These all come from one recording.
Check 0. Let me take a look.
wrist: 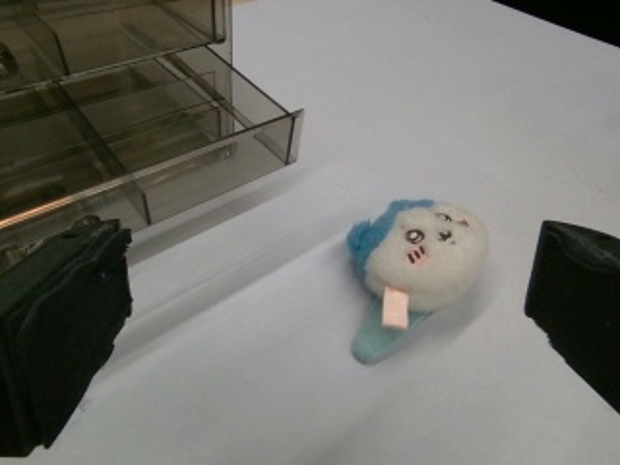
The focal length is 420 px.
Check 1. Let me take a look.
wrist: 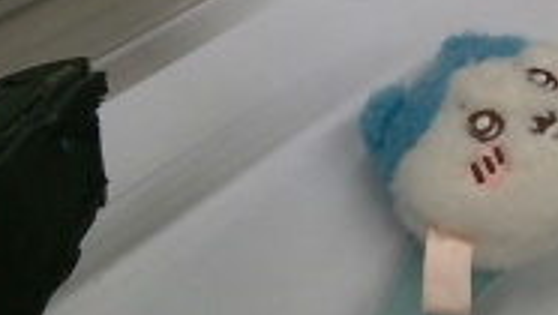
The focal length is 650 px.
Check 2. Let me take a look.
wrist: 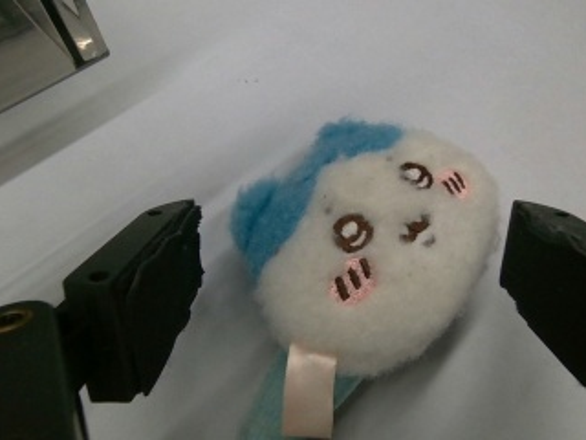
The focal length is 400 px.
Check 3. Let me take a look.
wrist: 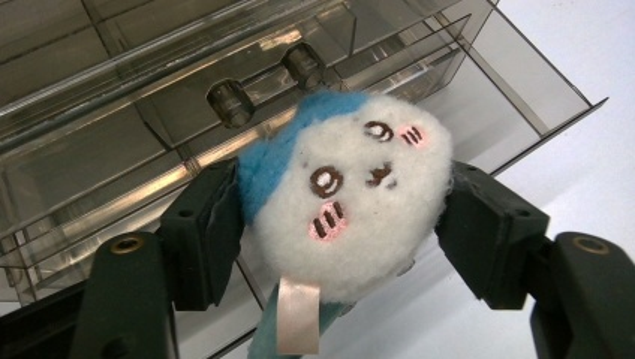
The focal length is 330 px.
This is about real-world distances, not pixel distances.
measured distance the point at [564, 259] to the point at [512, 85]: 17.5 cm
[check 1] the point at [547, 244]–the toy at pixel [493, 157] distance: 2.2 cm
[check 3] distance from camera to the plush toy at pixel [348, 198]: 7.2 cm
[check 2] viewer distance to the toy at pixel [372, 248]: 8.1 cm
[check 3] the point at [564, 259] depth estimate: 6.1 cm
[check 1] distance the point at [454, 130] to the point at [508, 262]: 3.1 cm
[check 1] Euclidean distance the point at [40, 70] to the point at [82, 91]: 0.6 cm
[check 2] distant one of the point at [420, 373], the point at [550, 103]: the point at [550, 103]
